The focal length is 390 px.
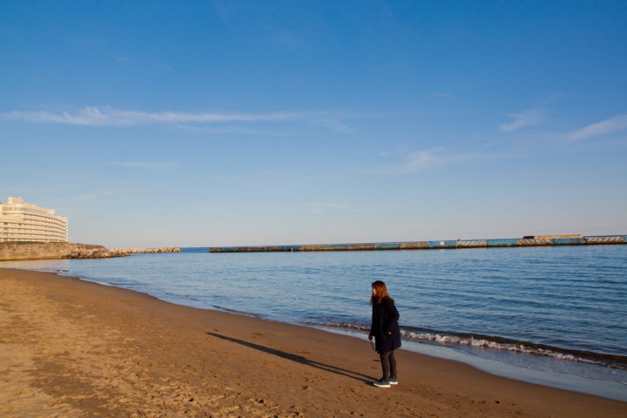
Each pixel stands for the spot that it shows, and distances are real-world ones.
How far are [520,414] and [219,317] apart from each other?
12.2m

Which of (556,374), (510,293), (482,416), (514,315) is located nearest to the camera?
(482,416)

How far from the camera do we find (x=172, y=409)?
5457mm

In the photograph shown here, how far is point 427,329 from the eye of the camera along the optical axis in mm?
13555

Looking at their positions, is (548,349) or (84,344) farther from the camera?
(548,349)

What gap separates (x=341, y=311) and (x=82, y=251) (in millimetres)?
76842

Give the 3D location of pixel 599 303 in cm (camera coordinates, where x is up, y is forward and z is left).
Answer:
(-407, 1681, -1232)

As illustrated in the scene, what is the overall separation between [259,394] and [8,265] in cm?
6115

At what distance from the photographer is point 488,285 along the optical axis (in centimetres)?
2448

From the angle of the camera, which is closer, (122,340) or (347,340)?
(122,340)

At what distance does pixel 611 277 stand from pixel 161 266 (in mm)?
53048

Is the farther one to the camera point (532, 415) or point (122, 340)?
point (122, 340)

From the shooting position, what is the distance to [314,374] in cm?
805

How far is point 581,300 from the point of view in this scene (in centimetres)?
1788

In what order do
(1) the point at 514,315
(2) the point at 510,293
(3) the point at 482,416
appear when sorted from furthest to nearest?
(2) the point at 510,293 > (1) the point at 514,315 > (3) the point at 482,416

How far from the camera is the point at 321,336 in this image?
41.7 feet

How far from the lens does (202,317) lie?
15844 mm

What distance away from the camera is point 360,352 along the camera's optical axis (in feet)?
35.1

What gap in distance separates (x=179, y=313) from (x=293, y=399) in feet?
38.7

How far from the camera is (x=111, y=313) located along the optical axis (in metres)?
14.4

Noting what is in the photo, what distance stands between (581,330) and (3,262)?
7122 cm

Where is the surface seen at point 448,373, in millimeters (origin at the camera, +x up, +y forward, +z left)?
(-3705, 8812, -3036)

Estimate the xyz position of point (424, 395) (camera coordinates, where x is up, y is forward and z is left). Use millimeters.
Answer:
(-3373, 7051, -2005)
